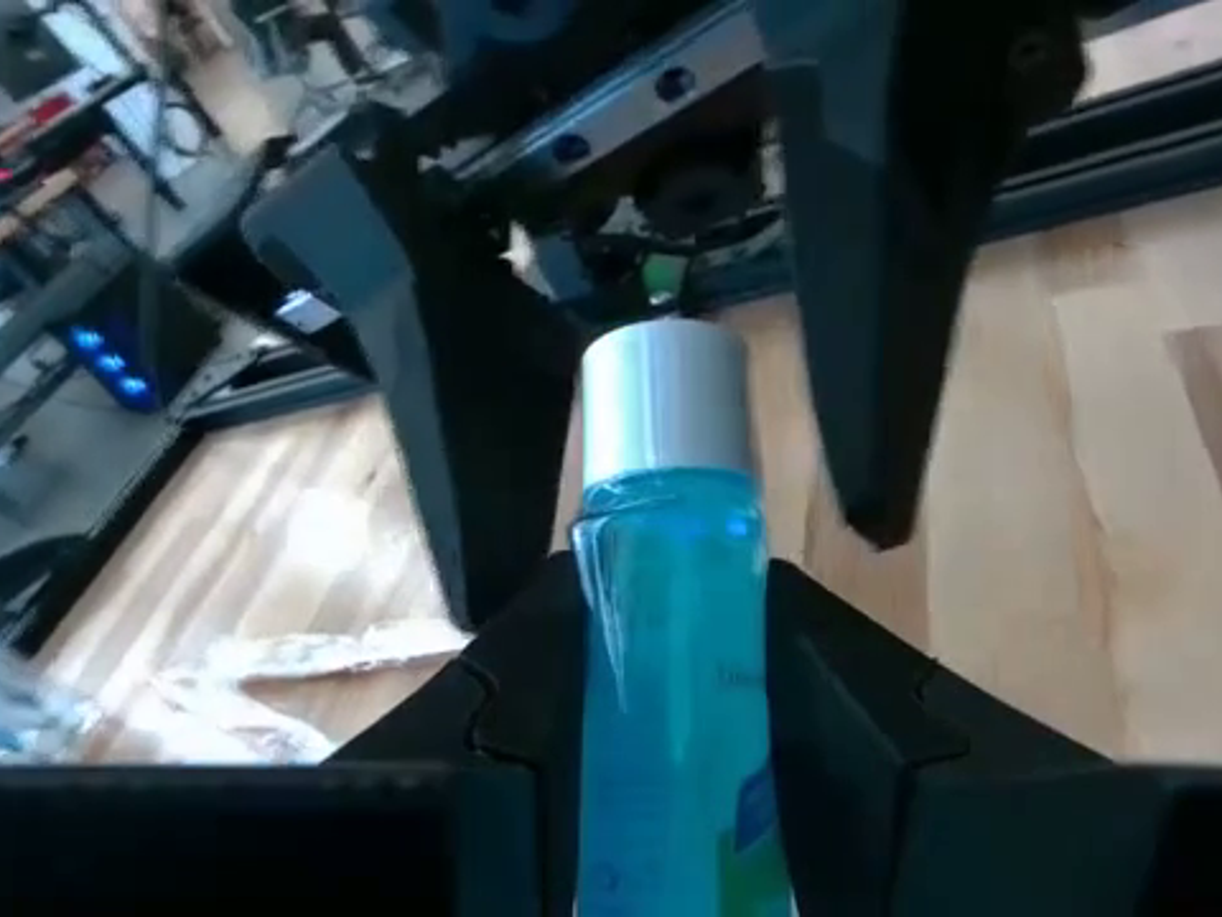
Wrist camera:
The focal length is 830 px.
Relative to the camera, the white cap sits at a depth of 0.101 metres.
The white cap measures 0.021 metres across.
